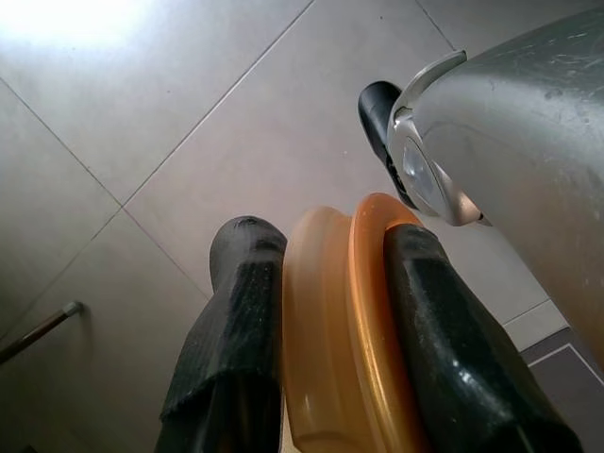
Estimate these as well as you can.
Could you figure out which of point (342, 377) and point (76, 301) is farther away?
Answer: point (76, 301)
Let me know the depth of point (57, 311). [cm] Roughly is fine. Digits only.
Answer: 81
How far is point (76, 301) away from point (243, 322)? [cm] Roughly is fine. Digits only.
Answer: 88
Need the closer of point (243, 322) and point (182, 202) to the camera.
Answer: point (243, 322)
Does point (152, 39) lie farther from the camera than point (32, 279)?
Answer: no
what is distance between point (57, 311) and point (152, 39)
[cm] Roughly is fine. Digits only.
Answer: 60
